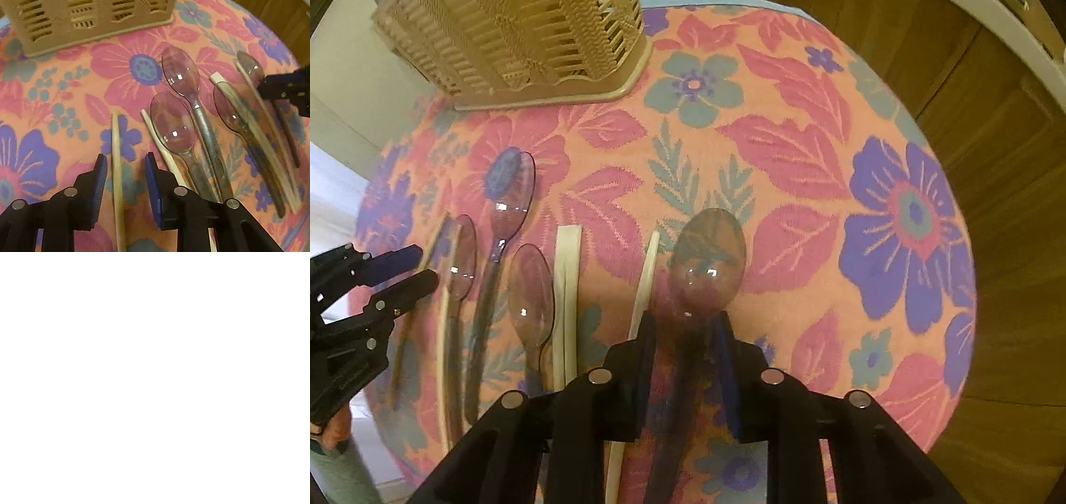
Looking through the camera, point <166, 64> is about 16.8 centimetres away.
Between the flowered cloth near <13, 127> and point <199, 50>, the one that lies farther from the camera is point <199, 50>.
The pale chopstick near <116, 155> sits 12.8 centimetres from the camera.
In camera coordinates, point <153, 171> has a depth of 9.5 centimetres.
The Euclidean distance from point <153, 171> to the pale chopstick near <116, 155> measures 4.4 centimetres.
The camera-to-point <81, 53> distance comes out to 15.4 centimetres.
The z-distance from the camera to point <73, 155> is 12.4 centimetres.
